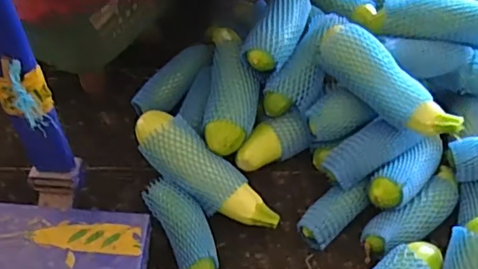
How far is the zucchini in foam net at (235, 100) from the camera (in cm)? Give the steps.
Endpoints: (233, 31), (223, 156)
True size ≈ 20.8 cm
Apparent size = √((233 - 223)² + (156 - 31)²) = 125 px
Focal length ≈ 540 px
Depth = focal length · true size / apparent size = 540 · 20.8 / 125 = 89.9 cm
